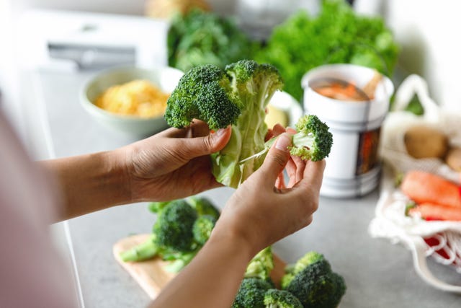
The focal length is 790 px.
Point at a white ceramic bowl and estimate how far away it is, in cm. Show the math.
Pixel: (121, 78)
Opposite edges: (83, 107), (175, 86)
Size in pixels = √((175 - 83)² + (107 - 86)²) = 94 px
True size ≈ 17.5 cm
Distance from the camera = focal length · true size / size in pixels = 790 · 17.5 / 94 = 147.1 cm
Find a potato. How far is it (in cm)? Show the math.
Pixel: (426, 142)
Opposite edges: (403, 137), (449, 147)
Size in pixels = √((449 - 403)² + (147 - 137)²) = 47 px
True size ≈ 7.8 cm
Distance from the camera = focal length · true size / size in pixels = 790 · 7.8 / 47 = 131.1 cm
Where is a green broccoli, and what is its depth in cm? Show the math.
Pixel: (228, 109)
Opposite edges: (217, 67), (241, 181)
Size in pixels = √((241 - 217)² + (181 - 67)²) = 116 px
True size ≈ 15.4 cm
Distance from the camera = focal length · true size / size in pixels = 790 · 15.4 / 116 = 104.9 cm
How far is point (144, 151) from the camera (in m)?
1.09
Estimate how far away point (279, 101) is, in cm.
137.6
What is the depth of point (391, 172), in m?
1.33
